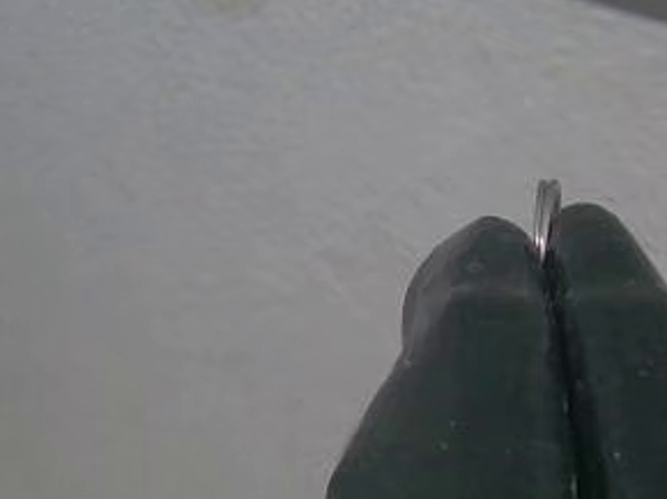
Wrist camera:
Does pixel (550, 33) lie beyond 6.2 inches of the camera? Yep.
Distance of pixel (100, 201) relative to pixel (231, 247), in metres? 0.073 metres.
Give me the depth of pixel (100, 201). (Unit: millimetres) 394 millimetres.
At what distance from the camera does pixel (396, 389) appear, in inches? 2.7 inches.
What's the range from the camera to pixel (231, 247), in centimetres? 35.2 centimetres.
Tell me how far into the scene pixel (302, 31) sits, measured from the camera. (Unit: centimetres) 29.5 centimetres.
